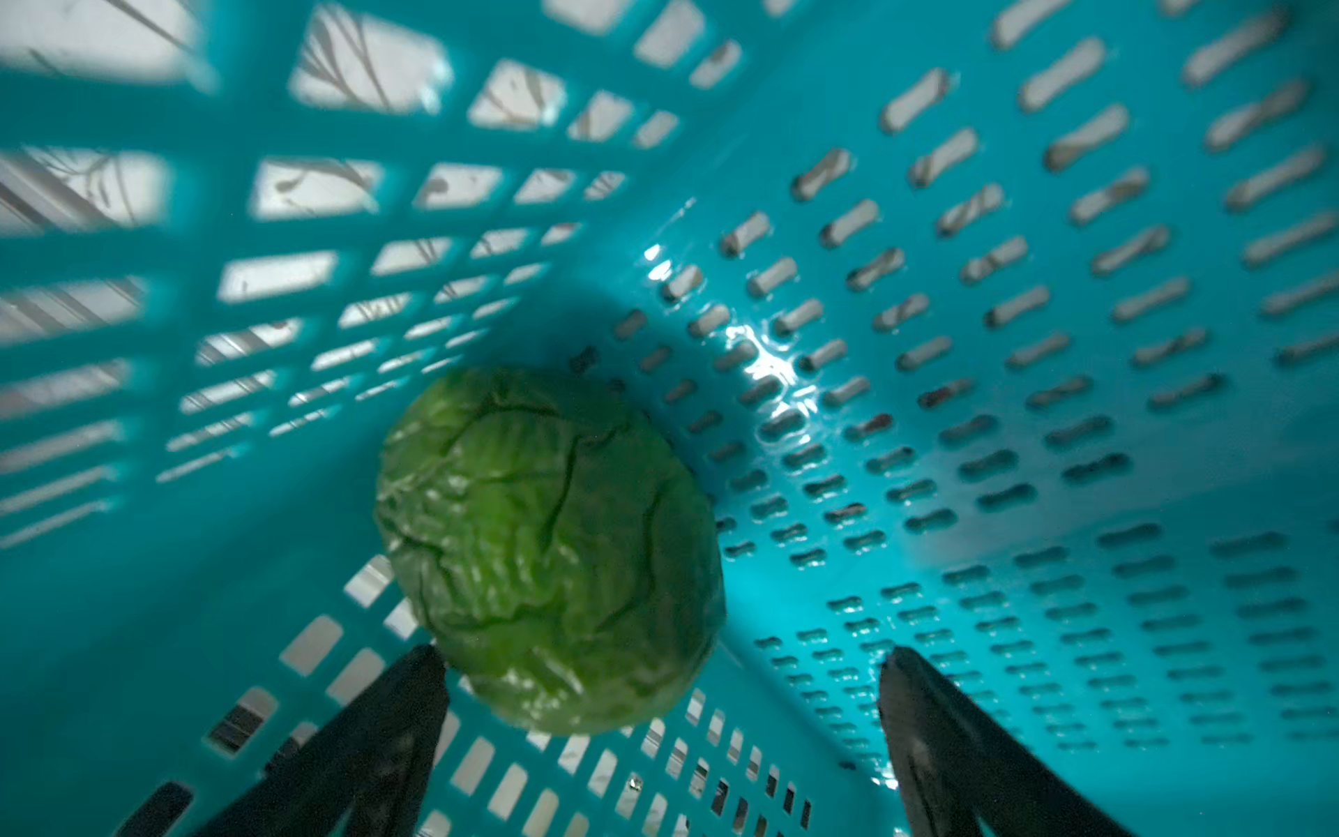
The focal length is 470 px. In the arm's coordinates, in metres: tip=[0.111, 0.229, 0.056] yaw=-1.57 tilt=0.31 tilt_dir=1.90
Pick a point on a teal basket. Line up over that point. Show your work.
Teal basket: at (936, 251)
Where the gripper would land: (707, 504)
Gap right in the picture ≈ 0.039 m
Gap up in the picture ≈ 0.070 m
Picture right, in the arm's axes = (cos(yaw), sin(yaw)) = (cos(-1.57), sin(-1.57)) = (0.001, -1.000)
Picture up, in the arm's axes = (-sin(yaw), cos(yaw)) = (1.000, 0.001)
Move = gap right × picture right + gap up × picture up = 0.039 × (0.001, -1.000) + 0.070 × (1.000, 0.001) = (0.070, -0.039) m
Goal = tip + move = (0.111, 0.229) + (0.070, -0.039) = (0.181, 0.190) m
Distance to move = √(0.070² + (-0.039)²) = 0.080 m
Already lined up (within 0.02 m)? 0.080 ≥ 0.02, so no
